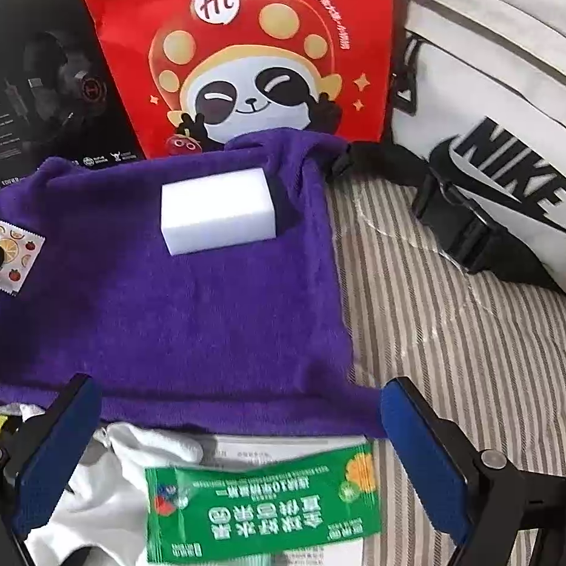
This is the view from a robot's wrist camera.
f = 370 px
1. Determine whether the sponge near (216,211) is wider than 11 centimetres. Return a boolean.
false
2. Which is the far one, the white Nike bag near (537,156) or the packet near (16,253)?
the packet
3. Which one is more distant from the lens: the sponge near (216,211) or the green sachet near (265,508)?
the sponge
